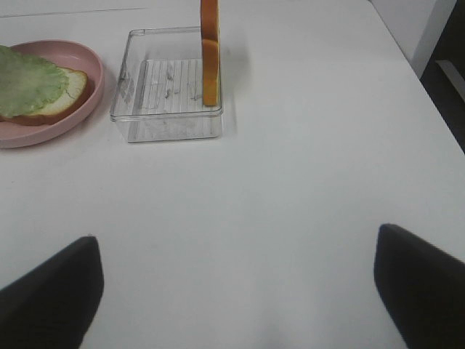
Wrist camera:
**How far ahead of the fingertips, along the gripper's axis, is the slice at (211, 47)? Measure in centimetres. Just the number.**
34.3

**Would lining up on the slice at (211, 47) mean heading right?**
no

